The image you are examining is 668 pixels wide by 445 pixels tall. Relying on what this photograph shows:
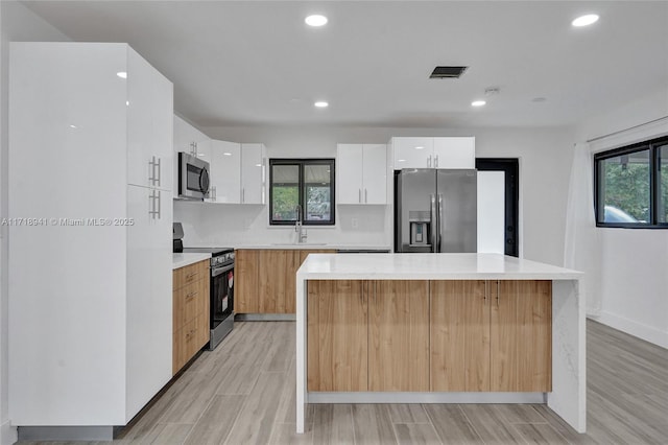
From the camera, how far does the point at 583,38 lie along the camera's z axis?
2705mm

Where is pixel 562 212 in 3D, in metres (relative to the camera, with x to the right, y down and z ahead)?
(3.05, -0.13, 5.35)

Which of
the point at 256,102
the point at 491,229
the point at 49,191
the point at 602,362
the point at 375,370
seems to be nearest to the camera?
the point at 49,191

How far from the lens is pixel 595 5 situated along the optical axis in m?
2.31

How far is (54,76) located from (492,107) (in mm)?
3897

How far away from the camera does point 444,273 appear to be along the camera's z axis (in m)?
2.24

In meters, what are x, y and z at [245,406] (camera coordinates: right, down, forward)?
(-0.57, 1.19, 2.59)

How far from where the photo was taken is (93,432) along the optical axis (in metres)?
2.19

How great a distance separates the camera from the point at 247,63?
3.15 m

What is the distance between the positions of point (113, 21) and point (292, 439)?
2.70m

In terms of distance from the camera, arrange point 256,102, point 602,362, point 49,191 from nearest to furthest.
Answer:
point 49,191 < point 602,362 < point 256,102

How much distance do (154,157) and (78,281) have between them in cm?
84

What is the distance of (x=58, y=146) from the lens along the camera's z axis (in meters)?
2.14

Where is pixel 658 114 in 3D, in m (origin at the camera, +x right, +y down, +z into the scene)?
(3.06, -1.02, 3.79)

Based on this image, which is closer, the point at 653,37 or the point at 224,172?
the point at 653,37

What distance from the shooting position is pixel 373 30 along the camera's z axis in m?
2.60

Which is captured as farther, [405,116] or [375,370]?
[405,116]

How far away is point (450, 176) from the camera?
465cm

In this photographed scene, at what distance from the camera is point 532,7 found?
2.32 m

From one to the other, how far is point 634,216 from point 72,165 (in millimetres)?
5147

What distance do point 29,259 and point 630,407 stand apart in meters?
3.67

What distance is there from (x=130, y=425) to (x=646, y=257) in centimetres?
472

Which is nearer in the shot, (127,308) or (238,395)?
(127,308)
